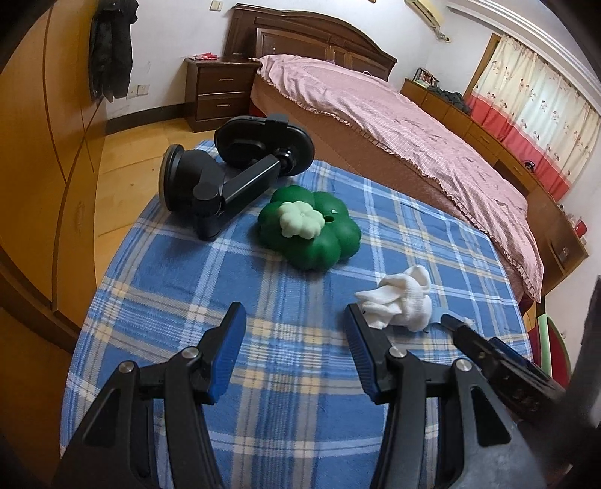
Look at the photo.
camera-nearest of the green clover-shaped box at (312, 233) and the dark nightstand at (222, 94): The green clover-shaped box.
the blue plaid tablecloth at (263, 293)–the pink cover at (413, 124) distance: 145.5 centimeters.
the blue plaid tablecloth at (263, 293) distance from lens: 17.2 centimeters.
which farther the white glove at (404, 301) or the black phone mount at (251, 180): The black phone mount.
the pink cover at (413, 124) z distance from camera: 114.1 centimeters.
